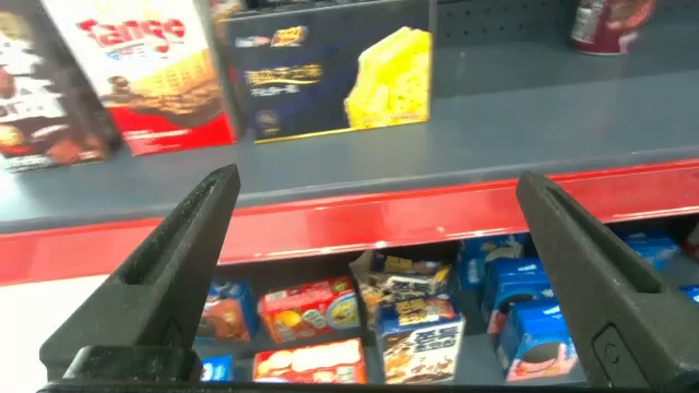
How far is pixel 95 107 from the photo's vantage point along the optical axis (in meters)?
0.28

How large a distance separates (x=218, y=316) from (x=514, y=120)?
0.47m

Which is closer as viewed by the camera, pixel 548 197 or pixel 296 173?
pixel 548 197

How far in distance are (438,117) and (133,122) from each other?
25.2 cm

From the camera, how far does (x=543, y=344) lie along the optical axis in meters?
0.43

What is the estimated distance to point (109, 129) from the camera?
29.8 cm

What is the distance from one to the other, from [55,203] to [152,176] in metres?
0.07

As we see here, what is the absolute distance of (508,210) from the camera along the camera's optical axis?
250 millimetres

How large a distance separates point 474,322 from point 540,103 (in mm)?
349

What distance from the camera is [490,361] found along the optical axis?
504mm

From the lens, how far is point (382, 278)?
0.48 meters

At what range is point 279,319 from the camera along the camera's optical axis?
0.53 meters

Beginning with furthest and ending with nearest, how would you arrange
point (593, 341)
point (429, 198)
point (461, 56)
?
point (461, 56)
point (429, 198)
point (593, 341)

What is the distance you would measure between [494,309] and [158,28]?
0.50m

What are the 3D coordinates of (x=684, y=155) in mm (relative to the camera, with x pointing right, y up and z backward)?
(247, 33, -259)

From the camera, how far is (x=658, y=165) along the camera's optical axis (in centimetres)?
25.2

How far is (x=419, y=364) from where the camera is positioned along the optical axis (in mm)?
457

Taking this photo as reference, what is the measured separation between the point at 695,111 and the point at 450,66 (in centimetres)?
22.2

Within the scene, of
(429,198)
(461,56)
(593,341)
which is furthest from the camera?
(461,56)

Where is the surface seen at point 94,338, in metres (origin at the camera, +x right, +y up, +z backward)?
(-0.047, -0.026, -0.066)

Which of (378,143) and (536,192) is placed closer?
(536,192)

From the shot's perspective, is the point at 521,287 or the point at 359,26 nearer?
the point at 359,26

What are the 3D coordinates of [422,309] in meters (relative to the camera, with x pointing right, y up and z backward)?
(0.089, -0.130, -0.428)
